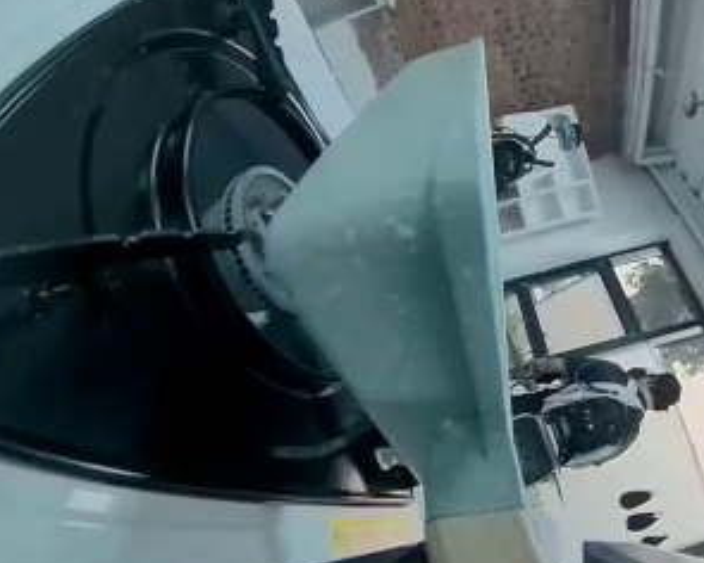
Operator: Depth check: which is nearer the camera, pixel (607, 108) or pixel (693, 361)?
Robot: Pixel (693, 361).
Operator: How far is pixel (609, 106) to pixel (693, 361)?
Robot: Roughly 2.56 meters.
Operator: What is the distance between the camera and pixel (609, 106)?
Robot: Roughly 2.81 meters.
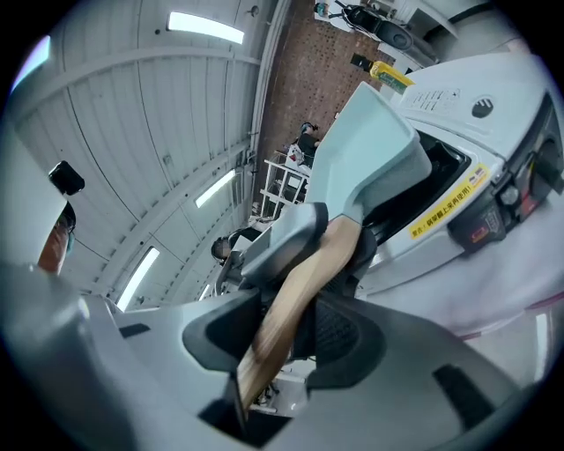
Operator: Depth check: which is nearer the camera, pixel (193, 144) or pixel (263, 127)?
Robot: Pixel (193, 144).
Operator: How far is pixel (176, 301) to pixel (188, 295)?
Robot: Roughly 0.55 meters.
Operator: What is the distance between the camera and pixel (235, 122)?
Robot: Roughly 2.46 meters.
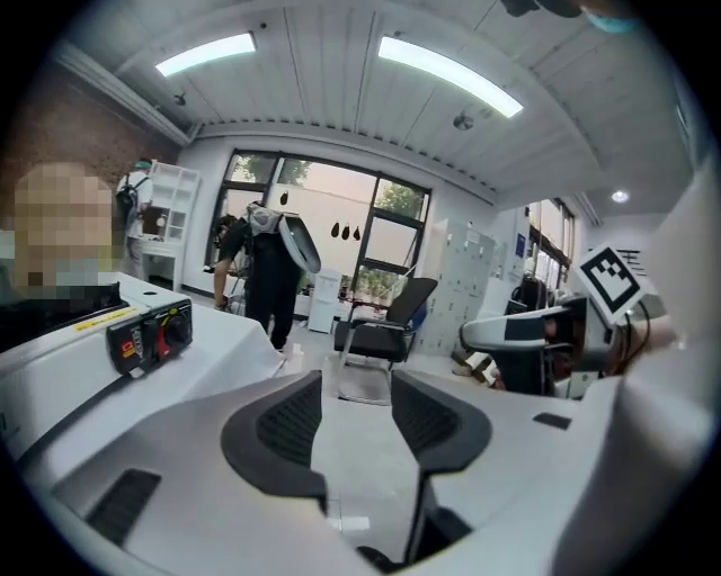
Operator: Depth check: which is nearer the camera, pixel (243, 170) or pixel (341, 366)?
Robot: Pixel (341, 366).
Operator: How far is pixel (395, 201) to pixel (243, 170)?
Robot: Roughly 2.68 meters.
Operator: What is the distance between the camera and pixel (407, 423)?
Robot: Roughly 0.08 meters.
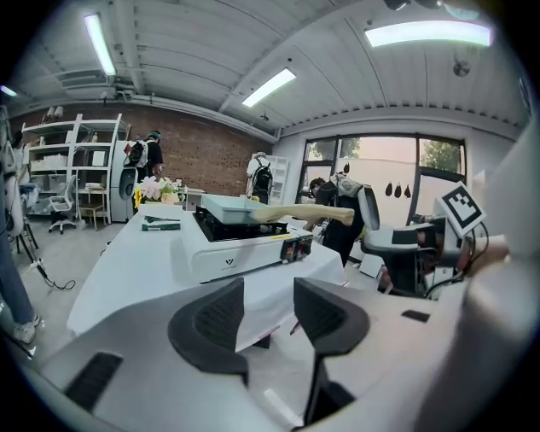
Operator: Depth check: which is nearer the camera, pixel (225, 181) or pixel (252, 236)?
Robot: Pixel (252, 236).
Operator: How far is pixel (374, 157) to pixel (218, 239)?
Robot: Roughly 3.07 meters.
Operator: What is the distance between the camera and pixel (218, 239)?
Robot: Roughly 0.23 meters.
